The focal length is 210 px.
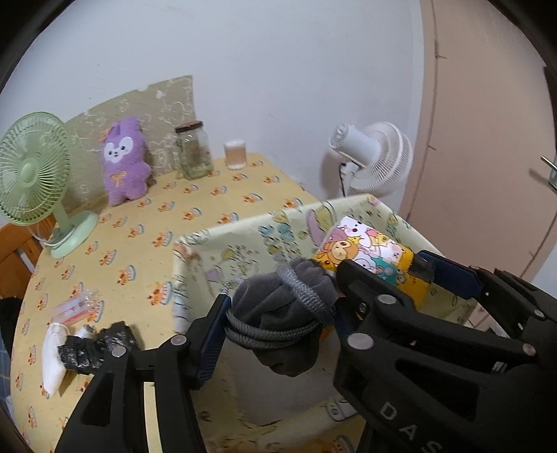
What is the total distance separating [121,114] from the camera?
14.90 inches

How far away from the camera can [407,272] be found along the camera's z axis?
0.107 meters

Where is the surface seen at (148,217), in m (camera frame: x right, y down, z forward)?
(-0.268, -0.053, 0.374)

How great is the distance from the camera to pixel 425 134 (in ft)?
2.648

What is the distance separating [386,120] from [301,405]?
105.5 centimetres

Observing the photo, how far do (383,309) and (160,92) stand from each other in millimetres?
653

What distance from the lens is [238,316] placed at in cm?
9.6

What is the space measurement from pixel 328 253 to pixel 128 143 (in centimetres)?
54.0

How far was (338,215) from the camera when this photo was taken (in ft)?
0.659

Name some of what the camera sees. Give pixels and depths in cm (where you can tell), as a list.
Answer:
- purple plush rabbit (124, 161): 38.7 cm
- white fan (379, 156): 60.3 cm
- yellow tablecloth (208, 198): 41.2 cm
- swab holder (236, 155): 50.6 cm
- green fan (35, 171)
- open cartoon-print fabric storage box (222, 251): 17.6 cm

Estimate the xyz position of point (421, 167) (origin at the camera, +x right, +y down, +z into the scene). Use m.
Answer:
(0.754, -0.410, 0.915)

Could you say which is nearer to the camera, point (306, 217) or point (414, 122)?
point (306, 217)

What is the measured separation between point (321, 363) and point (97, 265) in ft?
1.241

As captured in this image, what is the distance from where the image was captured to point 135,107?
38.9 centimetres

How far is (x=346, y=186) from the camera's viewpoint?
69.9cm

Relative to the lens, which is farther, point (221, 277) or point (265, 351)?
point (221, 277)

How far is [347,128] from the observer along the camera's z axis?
557 millimetres

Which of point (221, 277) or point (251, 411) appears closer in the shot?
point (251, 411)
